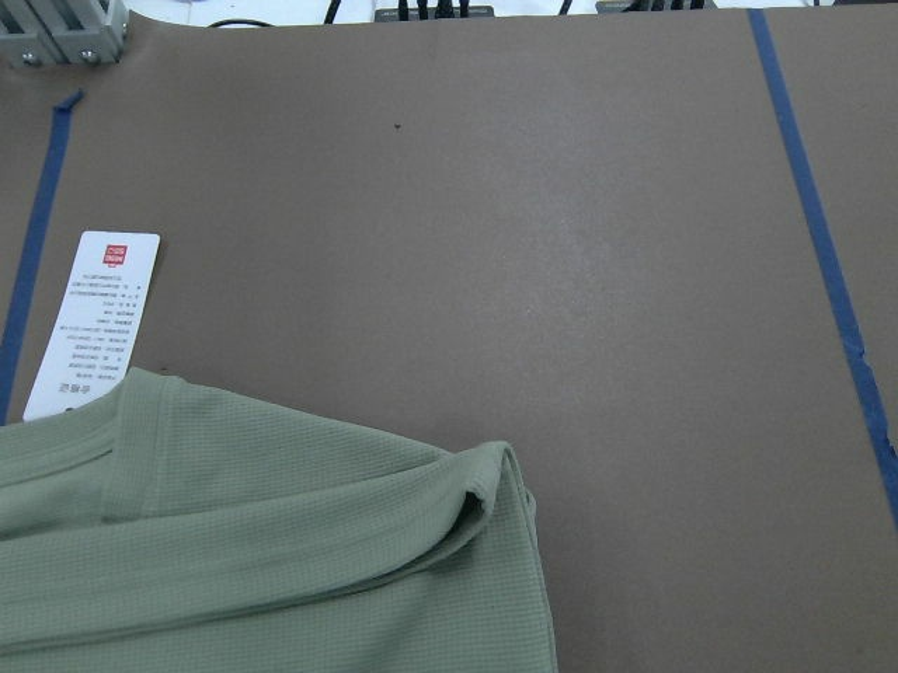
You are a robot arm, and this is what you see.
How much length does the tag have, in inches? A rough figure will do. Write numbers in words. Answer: Four inches.
